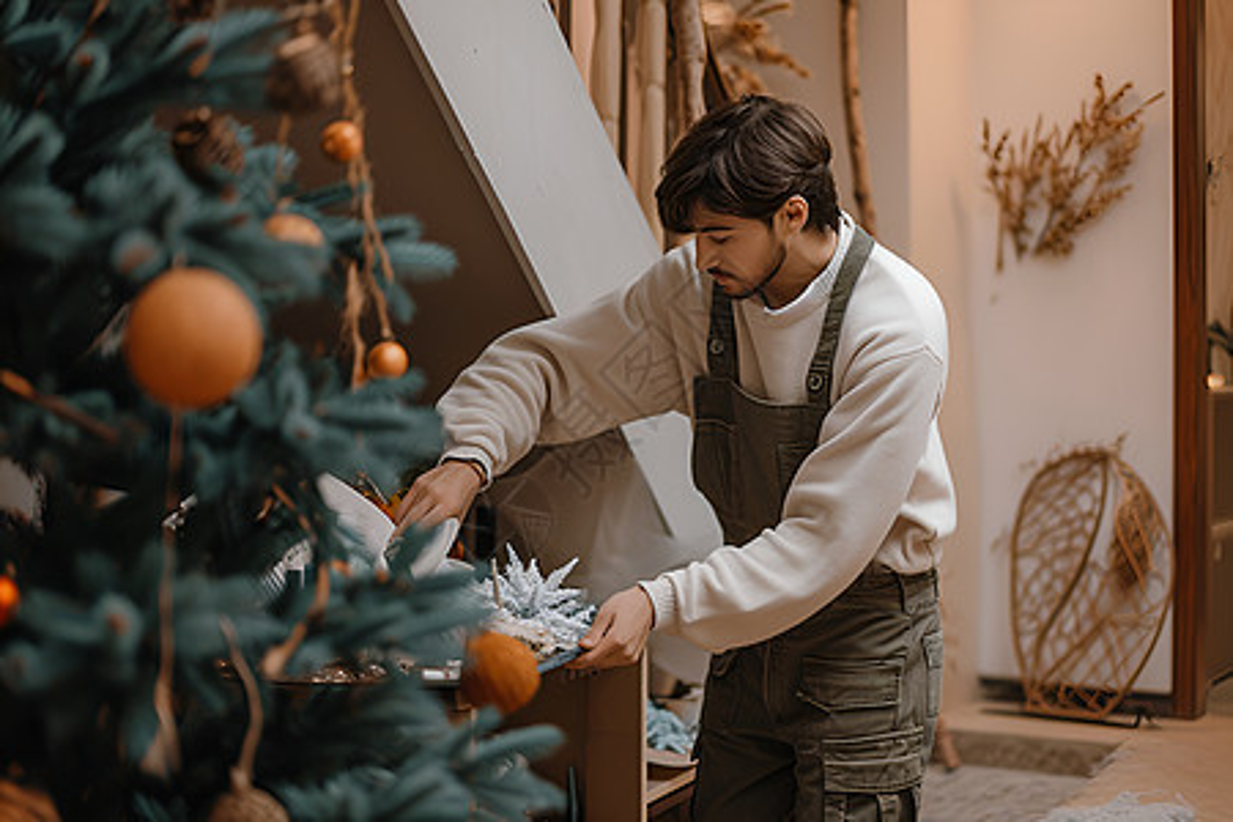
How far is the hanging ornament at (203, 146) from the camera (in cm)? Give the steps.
Edges: (172, 144), (242, 145)
Real size ≈ 4.2 cm
Apparent size = √((242 − 172)² + (145 − 144)²) = 70 px
Focal length ≈ 1340 px
Depth = focal length × real size / apparent size = 1340 × 4.2 / 70 = 80.4 cm
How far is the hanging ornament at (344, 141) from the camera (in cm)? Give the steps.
Edges: (341, 120), (341, 163)
Real size ≈ 2.7 cm
Apparent size = 163 − 120 = 43 px
Depth = focal length × real size / apparent size = 1340 × 2.7 / 43 = 84.1 cm
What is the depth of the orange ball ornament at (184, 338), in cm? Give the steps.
Edges: (193, 267), (193, 410)
Real size ≈ 7.1 cm
Apparent size = 410 − 267 = 143 px
Depth = focal length × real size / apparent size = 1340 × 7.1 / 143 = 66.5 cm
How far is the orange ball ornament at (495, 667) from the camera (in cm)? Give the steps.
Edges: (503, 633), (503, 715)
Real size ≈ 6.4 cm
Apparent size = 715 − 633 = 82 px
Depth = focal length × real size / apparent size = 1340 × 6.4 / 82 = 104.6 cm
